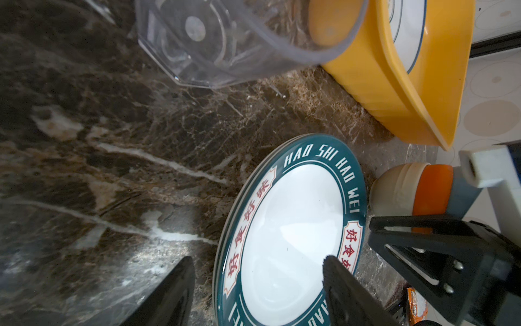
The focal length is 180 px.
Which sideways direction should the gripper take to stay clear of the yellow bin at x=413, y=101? Left.
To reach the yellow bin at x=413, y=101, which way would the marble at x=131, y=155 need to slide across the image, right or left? Right.
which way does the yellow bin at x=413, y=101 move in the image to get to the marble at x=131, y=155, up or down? Down.
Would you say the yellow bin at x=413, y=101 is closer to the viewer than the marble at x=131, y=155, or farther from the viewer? Farther.
